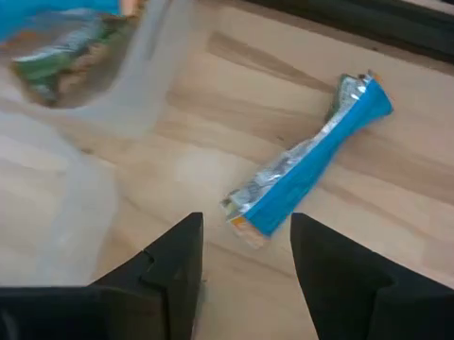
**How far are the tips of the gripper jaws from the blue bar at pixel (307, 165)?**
about 97 millimeters

